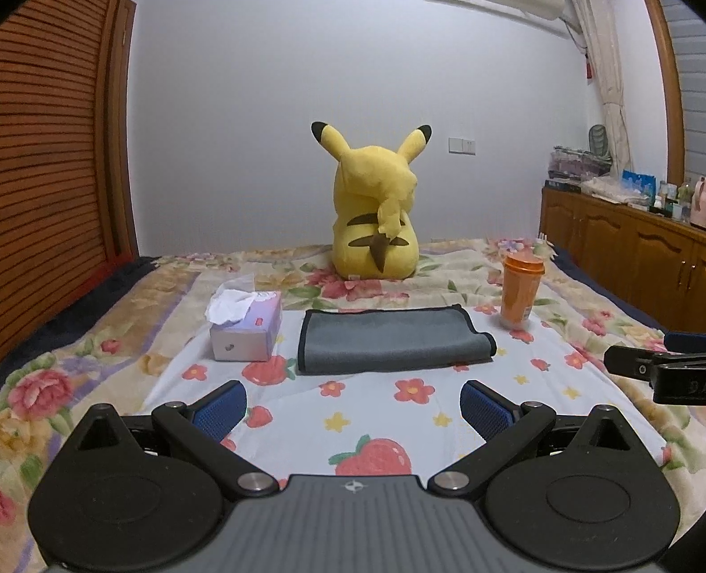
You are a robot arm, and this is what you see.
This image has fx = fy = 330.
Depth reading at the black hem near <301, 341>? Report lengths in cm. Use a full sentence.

The camera is separated from the black hem near <301, 341> by 50.0 centimetres.

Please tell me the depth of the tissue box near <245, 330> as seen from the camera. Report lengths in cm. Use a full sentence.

The estimated depth of the tissue box near <245, 330> from the camera is 45.8 centimetres.

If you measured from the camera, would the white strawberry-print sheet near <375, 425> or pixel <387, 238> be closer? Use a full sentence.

Weighing the white strawberry-print sheet near <375, 425> against pixel <387, 238> for camera distance, the nearer is the white strawberry-print sheet near <375, 425>.

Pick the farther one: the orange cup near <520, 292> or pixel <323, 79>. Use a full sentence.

Looking at the orange cup near <520, 292> and pixel <323, 79>, the one further back is pixel <323, 79>.

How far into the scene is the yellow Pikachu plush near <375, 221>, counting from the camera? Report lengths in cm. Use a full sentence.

The distance between the camera and the yellow Pikachu plush near <375, 221> comes out to 82.3 centimetres.

